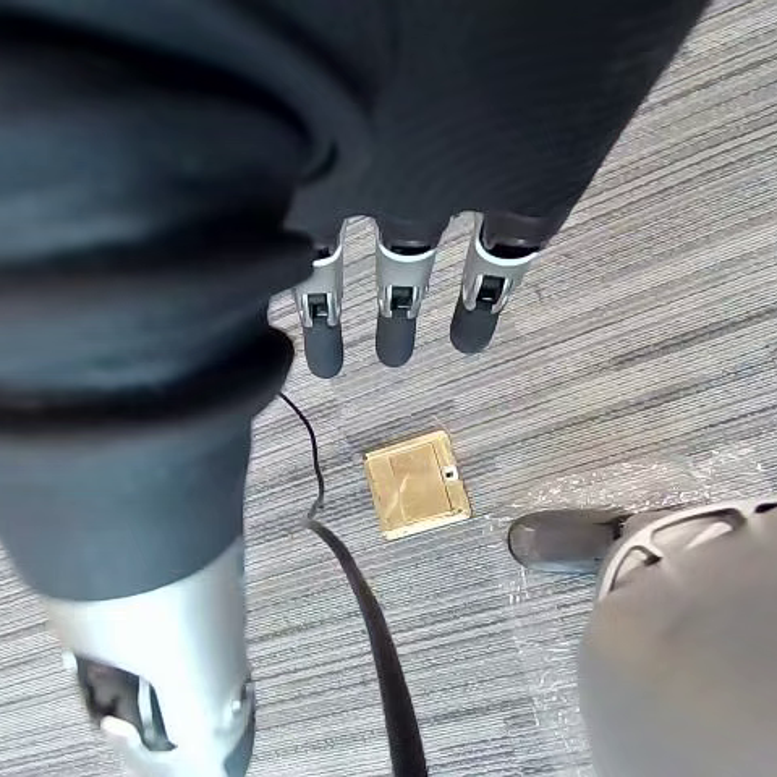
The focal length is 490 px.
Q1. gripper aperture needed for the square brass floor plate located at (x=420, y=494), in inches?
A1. About 4.2 inches.

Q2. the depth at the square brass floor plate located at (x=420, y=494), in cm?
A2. About 57.7 centimetres.

